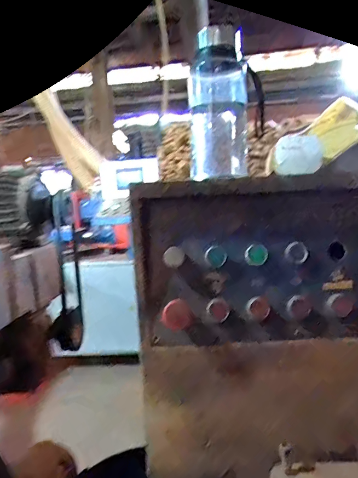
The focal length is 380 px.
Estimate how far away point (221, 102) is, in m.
0.492
